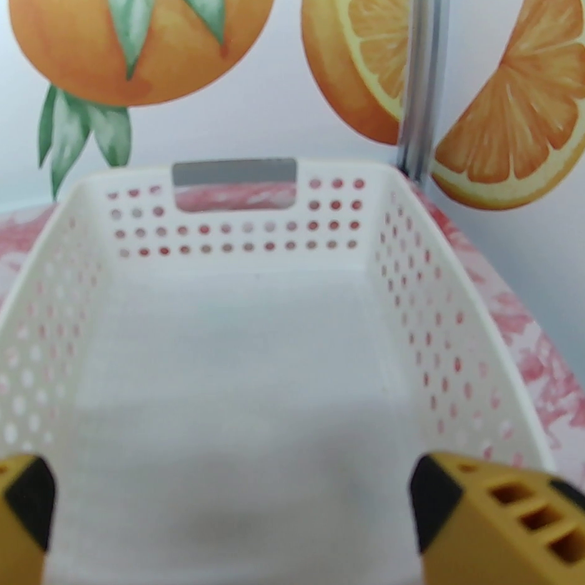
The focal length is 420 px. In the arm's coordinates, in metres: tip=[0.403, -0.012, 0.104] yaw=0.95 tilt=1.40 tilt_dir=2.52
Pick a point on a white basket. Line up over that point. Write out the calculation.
White basket: pixel (420, 283)
Going straight down, the gripper lands at: (246, 573)
Error right in the picture ≈ 0.100 m
Error up in the picture ≈ 0.127 m
Picture right, in the arm's axes = (cos(yaw), sin(yaw)) = (cos(0.95), sin(0.95)) = (0.582, 0.813)
Picture up, in the arm's axes = (-sin(yaw), cos(yaw)) = (-0.813, 0.582)
Move = error right * picture right + error up * picture up = 0.100 * (0.582, 0.813) + 0.127 * (-0.813, 0.582) = (-0.045, 0.155) m
Target = tip + move = (0.403, -0.012) + (-0.045, 0.155) = (0.358, 0.143) m
Distance to move = sqrt((-0.045)^2 + 0.155^2) = 0.161 m
Lined up before moving (within 0.02 m)? 0.161 >= 0.02, so no
